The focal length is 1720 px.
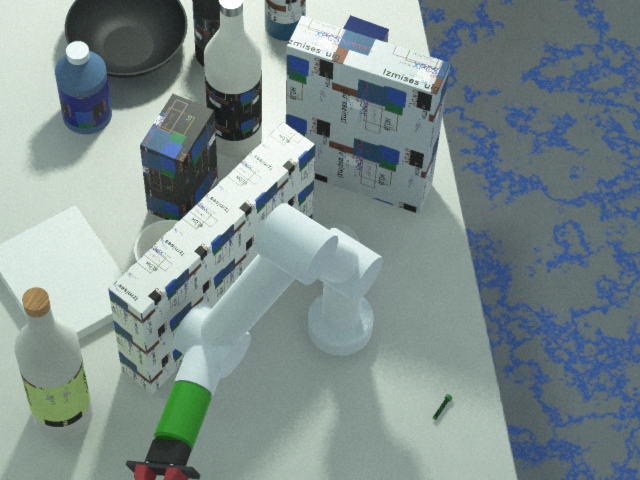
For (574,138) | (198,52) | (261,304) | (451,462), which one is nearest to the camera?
(261,304)

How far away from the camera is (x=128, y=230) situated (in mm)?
2341

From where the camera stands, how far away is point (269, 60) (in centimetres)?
249.5

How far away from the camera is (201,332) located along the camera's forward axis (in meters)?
2.059

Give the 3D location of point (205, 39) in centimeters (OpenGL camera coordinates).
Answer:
(-16.1, 28.2, -242.7)

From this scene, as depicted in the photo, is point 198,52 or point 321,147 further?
point 198,52

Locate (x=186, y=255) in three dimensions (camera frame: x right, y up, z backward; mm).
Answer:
(-160, -19, -2071)

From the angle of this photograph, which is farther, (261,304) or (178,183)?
(178,183)

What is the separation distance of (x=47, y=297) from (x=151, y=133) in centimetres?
36.0

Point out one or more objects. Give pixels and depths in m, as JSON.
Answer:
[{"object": "box", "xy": [205, 253], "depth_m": 2.078}]

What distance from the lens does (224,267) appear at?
2156 millimetres

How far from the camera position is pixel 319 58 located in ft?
7.066

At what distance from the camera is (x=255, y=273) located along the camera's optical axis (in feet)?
6.388

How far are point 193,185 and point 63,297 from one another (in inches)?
8.90

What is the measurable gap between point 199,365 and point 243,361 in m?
0.204

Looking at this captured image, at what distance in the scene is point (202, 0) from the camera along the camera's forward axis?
236.0cm

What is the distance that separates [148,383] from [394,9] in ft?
2.342

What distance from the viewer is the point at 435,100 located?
2136 millimetres
